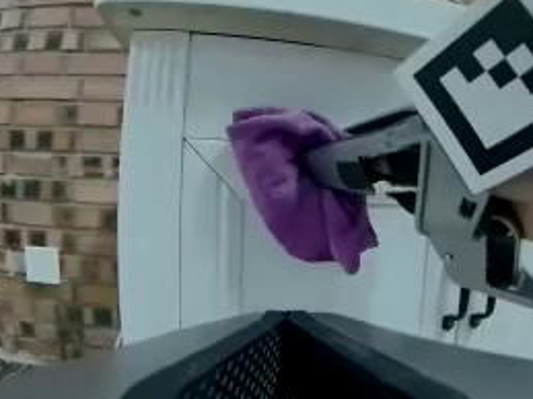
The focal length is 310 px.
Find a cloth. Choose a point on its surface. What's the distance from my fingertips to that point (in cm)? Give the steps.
Where the fingertips would meet: pixel (304, 307), depth ≈ 11.0 cm
Cloth: pixel (295, 184), depth ≈ 21.7 cm
Ahead = object depth − fingertip depth = 21.7 − 11.0 = 10.7 cm
Right of the fingertips ≈ 0.1 cm
Down from the fingertips ≈ -4.0 cm
Straight-line distance = √(ahead² + right² + down²) = √(10.7² + 0.1² + (-4.0)²) = 11.4 cm
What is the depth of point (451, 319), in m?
0.280
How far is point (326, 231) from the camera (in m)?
0.215
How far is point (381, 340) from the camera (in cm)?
8.3
